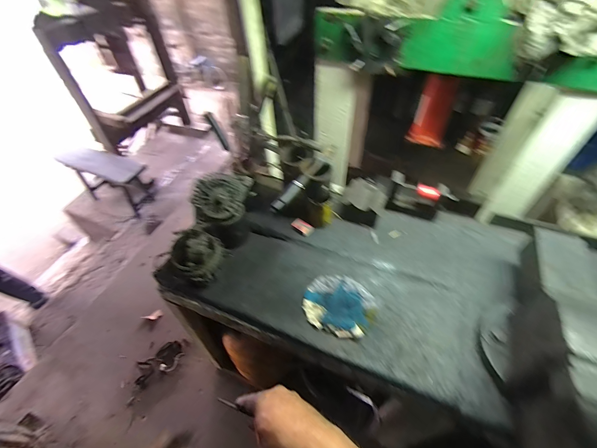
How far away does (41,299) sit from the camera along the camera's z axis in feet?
6.529

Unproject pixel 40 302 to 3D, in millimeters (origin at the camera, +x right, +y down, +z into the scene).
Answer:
(-1775, 540, 1968)

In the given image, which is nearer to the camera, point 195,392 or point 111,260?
point 195,392

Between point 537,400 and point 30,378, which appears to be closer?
point 537,400

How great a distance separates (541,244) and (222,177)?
0.828 m

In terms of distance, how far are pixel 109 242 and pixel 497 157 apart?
2.577 m

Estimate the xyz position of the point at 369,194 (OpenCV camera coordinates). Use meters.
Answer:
(0.226, -0.093, 0.907)

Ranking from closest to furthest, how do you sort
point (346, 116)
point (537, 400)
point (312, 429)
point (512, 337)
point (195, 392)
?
point (312, 429) < point (537, 400) < point (512, 337) < point (346, 116) < point (195, 392)

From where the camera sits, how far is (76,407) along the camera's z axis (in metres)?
1.304

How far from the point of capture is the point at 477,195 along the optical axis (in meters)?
1.310

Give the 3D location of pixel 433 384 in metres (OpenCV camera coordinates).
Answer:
(0.306, 0.364, 0.648)

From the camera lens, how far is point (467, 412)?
620 millimetres

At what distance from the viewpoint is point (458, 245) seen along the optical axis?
91.5 centimetres

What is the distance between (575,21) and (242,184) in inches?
32.31

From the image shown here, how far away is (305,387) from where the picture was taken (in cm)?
112.7

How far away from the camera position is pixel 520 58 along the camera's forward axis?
67.5cm

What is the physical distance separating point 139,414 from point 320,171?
4.562 ft

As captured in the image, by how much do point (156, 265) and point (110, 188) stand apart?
6.292ft

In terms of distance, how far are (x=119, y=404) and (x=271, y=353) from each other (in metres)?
0.839

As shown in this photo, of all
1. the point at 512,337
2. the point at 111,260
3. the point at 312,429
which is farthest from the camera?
the point at 111,260

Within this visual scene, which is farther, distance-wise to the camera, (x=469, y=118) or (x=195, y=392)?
(x=195, y=392)

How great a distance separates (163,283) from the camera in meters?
0.841

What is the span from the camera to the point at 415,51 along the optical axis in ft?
2.587
